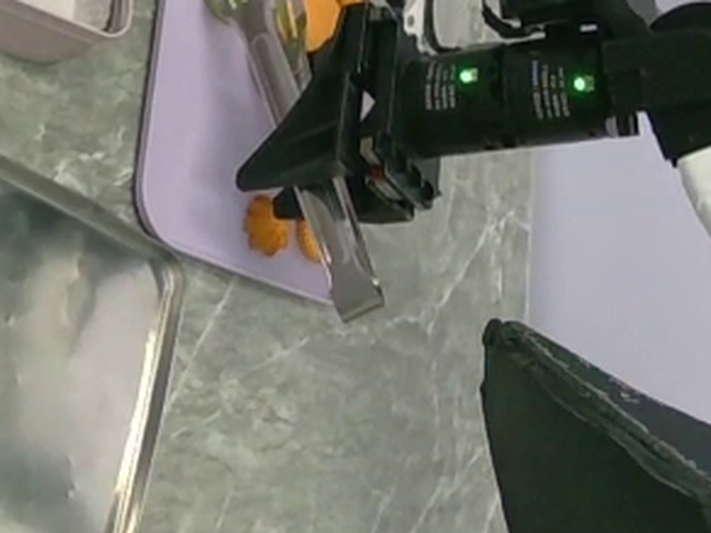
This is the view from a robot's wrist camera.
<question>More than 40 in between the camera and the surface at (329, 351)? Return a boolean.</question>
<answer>False</answer>
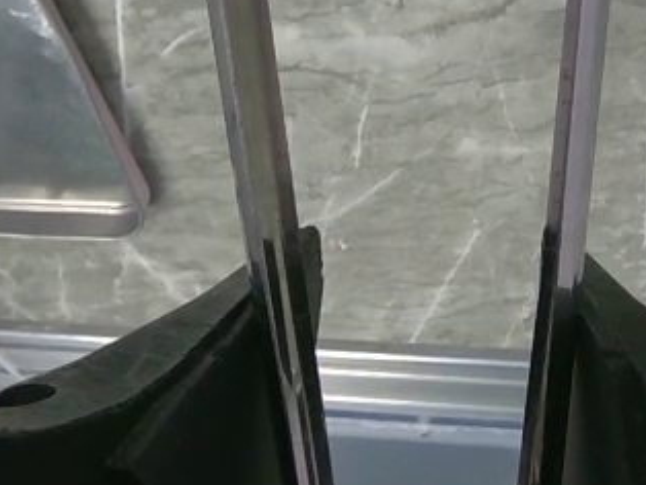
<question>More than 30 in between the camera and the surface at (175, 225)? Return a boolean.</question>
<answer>False</answer>
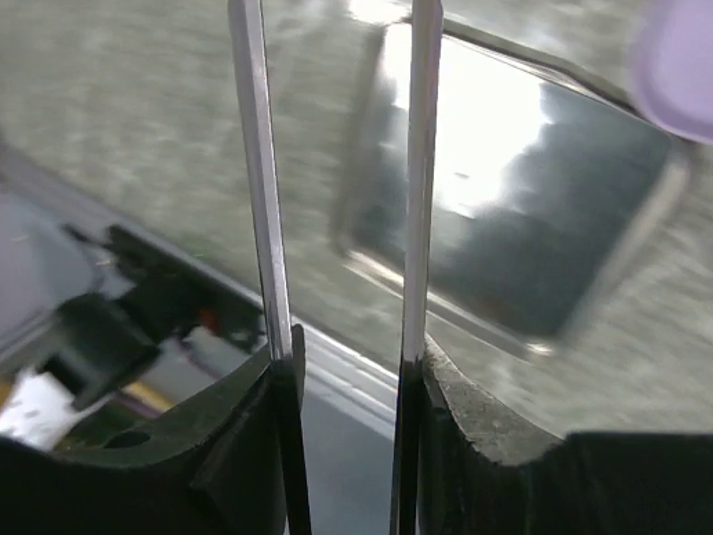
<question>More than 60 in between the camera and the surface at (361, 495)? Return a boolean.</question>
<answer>False</answer>
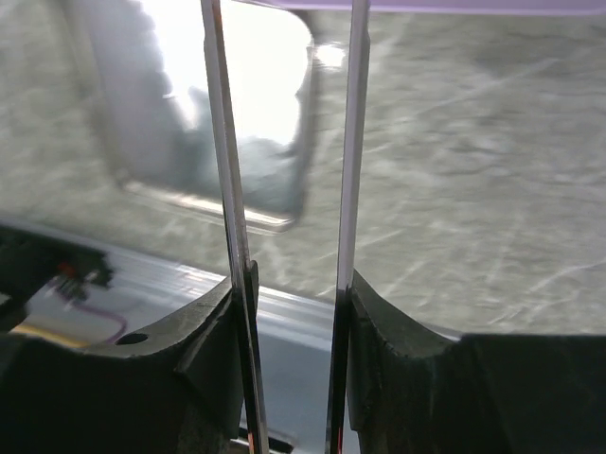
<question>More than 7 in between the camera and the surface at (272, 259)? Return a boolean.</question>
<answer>True</answer>
